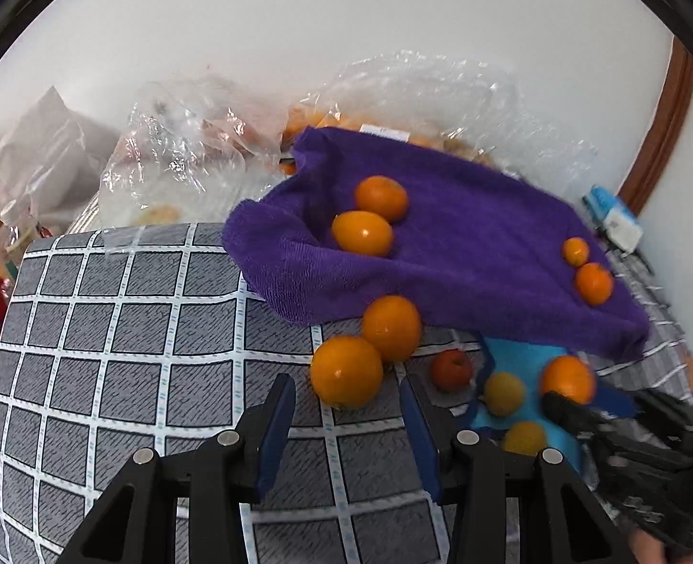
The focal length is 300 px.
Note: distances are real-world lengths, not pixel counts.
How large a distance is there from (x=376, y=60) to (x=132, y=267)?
33.2 centimetres

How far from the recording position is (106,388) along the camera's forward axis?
0.110 meters

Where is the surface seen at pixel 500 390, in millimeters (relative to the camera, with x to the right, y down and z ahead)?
(82, 56, 134)

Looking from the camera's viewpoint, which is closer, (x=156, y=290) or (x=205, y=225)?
(x=156, y=290)

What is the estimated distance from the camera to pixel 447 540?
9.1 cm

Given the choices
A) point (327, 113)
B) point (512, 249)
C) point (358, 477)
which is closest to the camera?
point (358, 477)

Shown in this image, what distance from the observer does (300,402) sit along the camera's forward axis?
5.15 inches

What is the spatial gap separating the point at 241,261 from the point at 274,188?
0.187ft

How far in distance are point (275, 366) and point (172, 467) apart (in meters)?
0.083

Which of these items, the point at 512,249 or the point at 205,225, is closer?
the point at 205,225

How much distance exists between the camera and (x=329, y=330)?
6.31 inches

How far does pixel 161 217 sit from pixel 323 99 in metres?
0.234

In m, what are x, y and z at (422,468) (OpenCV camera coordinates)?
(0.022, 0.053, 0.071)

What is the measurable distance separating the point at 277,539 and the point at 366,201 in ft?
0.703

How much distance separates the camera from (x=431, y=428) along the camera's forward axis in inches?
3.00

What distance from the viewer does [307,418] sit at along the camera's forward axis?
0.126 metres

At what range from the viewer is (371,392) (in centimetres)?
12.0

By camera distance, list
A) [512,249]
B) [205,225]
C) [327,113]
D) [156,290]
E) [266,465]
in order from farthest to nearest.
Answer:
[327,113] → [512,249] → [205,225] → [156,290] → [266,465]

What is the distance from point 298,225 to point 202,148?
0.503ft

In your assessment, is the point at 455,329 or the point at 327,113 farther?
the point at 327,113

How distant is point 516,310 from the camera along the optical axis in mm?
158

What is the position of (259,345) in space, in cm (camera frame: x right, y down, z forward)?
(-4.6, 3.3, 14.6)

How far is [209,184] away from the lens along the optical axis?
22.0cm
